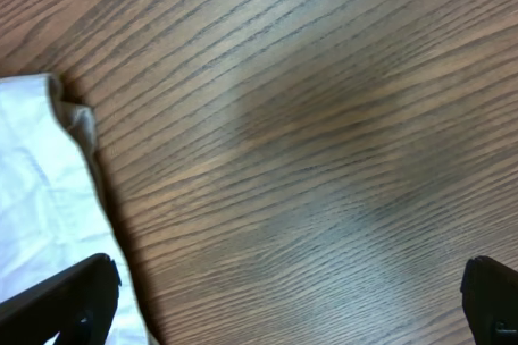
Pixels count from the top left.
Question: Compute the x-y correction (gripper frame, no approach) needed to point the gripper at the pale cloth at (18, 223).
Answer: Move the gripper 7.4 in to the left and 3.4 in down.

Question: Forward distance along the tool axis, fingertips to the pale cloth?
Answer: About 5.2 in, forward only.

